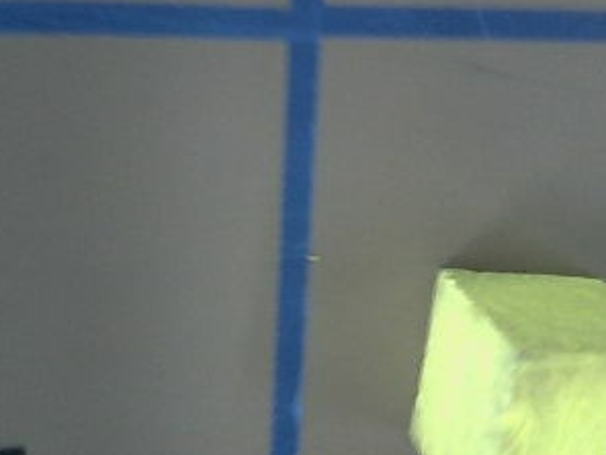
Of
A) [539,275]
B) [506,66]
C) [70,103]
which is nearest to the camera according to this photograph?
[70,103]

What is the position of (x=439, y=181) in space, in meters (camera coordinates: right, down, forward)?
(0.044, -0.015, 0.309)

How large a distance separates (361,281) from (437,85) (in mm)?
69

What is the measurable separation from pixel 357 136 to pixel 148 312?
3.46 inches

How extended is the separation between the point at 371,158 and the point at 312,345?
0.220 ft

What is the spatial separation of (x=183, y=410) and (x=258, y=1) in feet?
0.457

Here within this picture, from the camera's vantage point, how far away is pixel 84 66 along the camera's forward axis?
275 millimetres

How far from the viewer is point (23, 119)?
0.277 m

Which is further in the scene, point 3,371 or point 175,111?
point 3,371

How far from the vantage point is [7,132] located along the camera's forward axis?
27.8 centimetres

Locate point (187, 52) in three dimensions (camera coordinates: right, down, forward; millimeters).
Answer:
(-35, -52, 279)

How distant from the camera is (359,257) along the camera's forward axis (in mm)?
314

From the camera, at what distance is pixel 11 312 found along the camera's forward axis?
300 mm

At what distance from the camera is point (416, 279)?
1.053 ft

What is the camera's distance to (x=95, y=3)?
0.880 feet

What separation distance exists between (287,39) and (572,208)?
4.44 inches

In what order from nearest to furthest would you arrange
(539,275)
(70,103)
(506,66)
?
1. (70,103)
2. (506,66)
3. (539,275)

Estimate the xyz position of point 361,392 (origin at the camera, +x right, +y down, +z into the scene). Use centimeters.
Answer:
(2.0, 5.6, 33.4)

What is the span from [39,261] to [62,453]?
2.74 inches

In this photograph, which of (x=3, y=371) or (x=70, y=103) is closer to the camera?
(x=70, y=103)

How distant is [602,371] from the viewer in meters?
0.275

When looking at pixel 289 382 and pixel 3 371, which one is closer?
pixel 3 371

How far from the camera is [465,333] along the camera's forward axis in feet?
0.978
